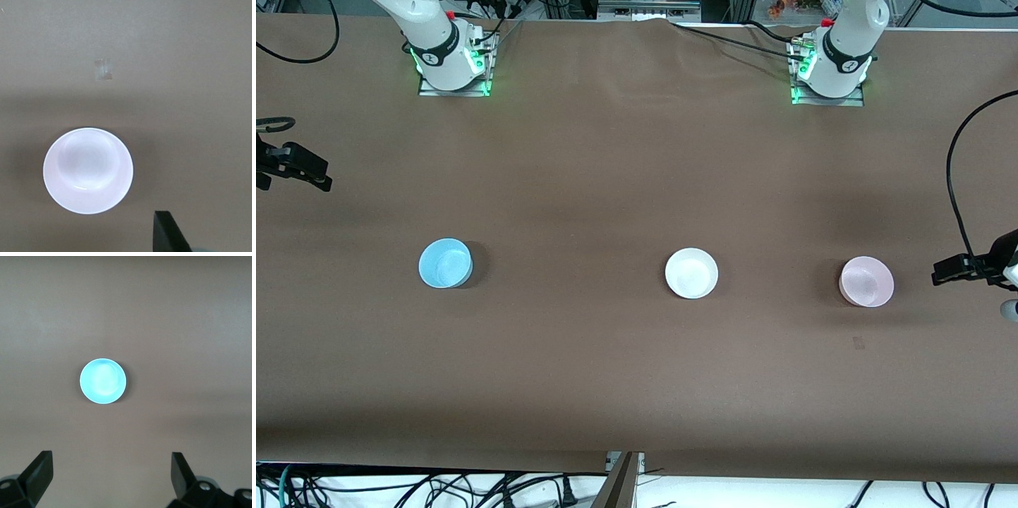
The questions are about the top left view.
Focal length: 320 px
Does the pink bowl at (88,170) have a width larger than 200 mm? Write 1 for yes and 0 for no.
0

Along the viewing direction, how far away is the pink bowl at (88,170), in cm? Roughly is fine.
47 cm

